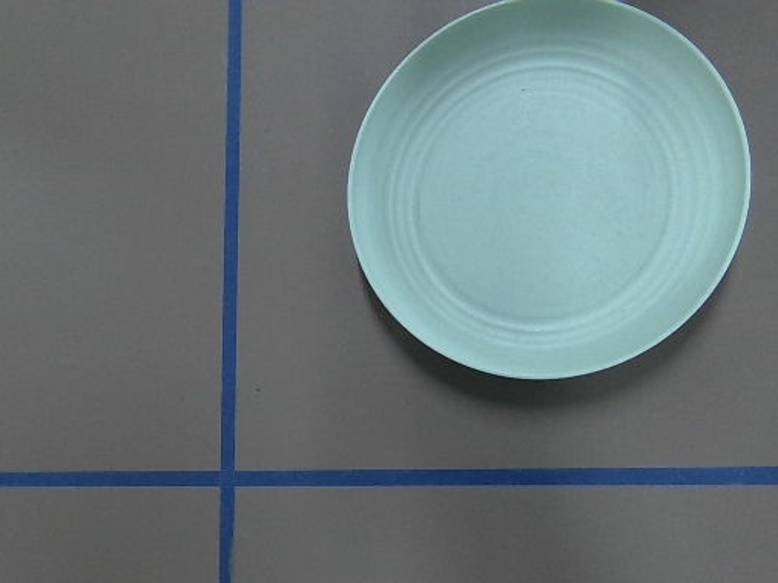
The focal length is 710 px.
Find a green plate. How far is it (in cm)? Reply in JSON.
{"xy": [551, 186], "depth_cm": 43.7}
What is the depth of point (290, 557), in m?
0.456
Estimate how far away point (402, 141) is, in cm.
44.7
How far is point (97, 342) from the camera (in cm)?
49.4
